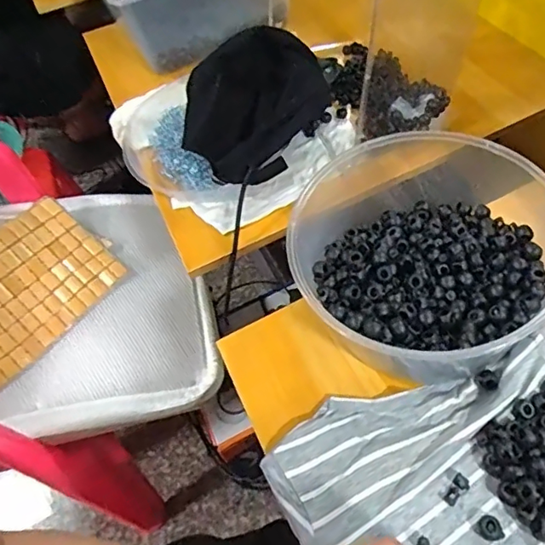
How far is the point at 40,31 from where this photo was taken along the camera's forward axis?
103.3cm

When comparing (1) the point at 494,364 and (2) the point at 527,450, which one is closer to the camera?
(2) the point at 527,450

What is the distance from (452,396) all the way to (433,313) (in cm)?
7.0

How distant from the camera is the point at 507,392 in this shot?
0.421 m

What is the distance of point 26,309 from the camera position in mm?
799

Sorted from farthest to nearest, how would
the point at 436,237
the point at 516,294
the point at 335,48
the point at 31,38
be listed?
1. the point at 31,38
2. the point at 335,48
3. the point at 436,237
4. the point at 516,294

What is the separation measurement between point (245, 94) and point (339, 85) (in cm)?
20.7

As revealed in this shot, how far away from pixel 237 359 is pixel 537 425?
264 millimetres

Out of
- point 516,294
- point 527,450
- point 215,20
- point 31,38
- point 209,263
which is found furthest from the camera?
point 31,38

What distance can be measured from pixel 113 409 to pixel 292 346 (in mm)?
300

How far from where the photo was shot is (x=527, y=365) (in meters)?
0.432

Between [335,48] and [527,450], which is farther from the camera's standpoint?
[335,48]

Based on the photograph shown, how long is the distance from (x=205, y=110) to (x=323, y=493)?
406 mm

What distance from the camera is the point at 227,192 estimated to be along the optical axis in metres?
0.643

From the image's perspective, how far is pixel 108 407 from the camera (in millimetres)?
708

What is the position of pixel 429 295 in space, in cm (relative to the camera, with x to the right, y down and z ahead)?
(13.4, 1.9, 44.8)

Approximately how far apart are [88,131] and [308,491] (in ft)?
4.469

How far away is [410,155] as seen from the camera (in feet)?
2.131

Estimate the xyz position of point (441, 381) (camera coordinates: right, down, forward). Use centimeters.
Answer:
(14.3, 9.0, 44.9)

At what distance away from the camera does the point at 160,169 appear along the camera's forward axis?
27.59 inches

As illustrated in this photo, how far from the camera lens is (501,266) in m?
0.450

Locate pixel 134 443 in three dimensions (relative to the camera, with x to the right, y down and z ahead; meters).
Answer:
(-0.247, 0.306, 1.045)

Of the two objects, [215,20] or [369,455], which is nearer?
[369,455]
